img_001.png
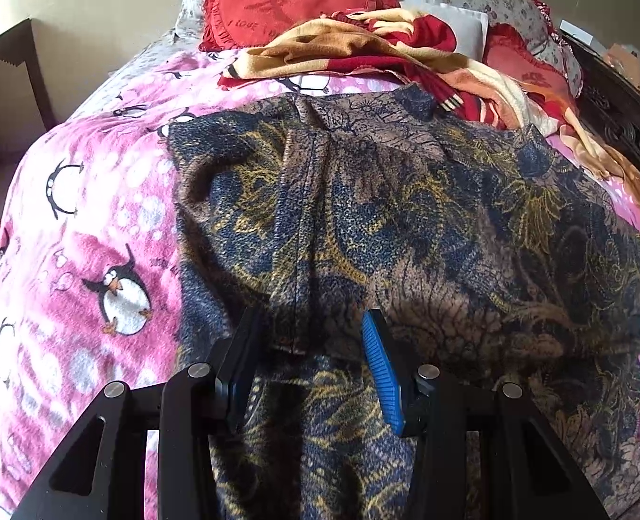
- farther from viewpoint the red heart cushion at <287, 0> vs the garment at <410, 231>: The red heart cushion.
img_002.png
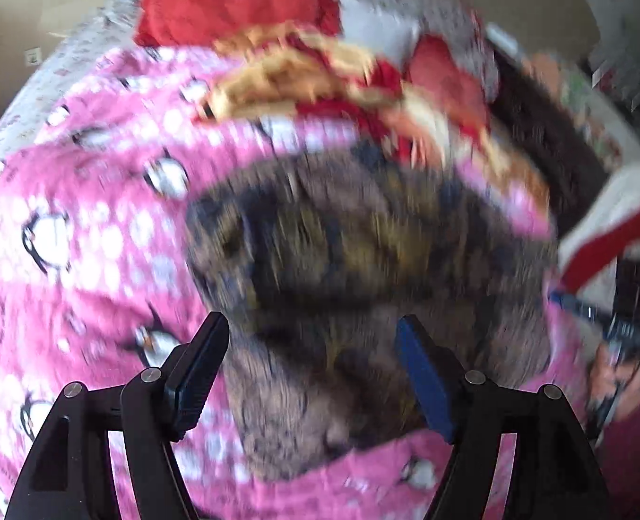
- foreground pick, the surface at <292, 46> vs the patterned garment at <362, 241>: The patterned garment at <362, 241>.
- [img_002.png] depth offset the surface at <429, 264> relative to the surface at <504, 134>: -807 mm.
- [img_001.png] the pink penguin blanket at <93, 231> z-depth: 154 mm.
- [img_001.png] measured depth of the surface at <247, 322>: 102 mm.
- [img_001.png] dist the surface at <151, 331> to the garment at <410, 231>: 144 mm.
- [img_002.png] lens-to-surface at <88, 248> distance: 158 mm.
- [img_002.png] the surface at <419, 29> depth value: 617 mm.
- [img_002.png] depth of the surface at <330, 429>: 181 mm.
